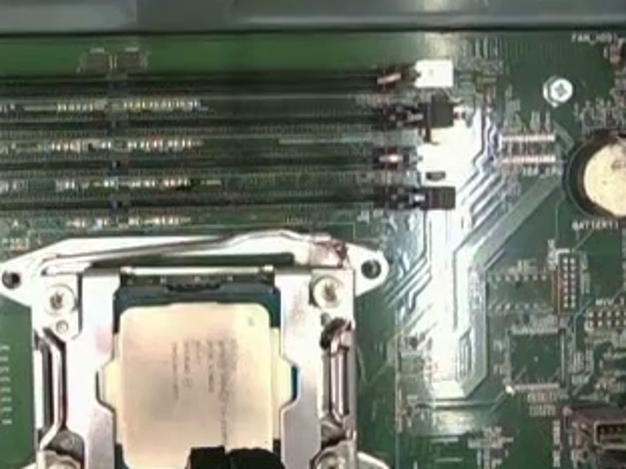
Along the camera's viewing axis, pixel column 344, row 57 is 0.210 meters out.
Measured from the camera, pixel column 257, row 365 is 0.206 meters away.
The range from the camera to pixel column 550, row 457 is 0.233 meters.
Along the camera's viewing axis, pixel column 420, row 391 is 0.224 meters out.
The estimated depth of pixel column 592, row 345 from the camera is 0.233 meters.
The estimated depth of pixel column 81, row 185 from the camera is 0.200 meters.
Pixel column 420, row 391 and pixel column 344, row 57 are 0.092 meters apart.
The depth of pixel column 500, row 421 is 0.229 meters.
